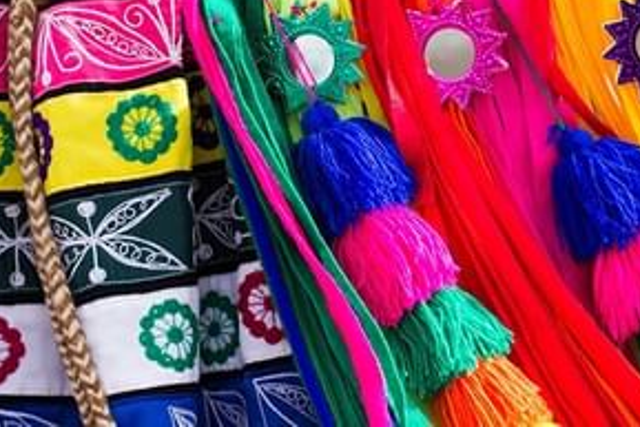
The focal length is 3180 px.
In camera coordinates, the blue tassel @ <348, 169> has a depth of 2.36 m.
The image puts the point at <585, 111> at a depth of 2.44 m.
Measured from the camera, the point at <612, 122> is 2.45 m away.
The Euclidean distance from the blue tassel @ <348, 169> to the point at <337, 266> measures 0.08 m.
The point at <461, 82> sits 2.44 m from the camera.
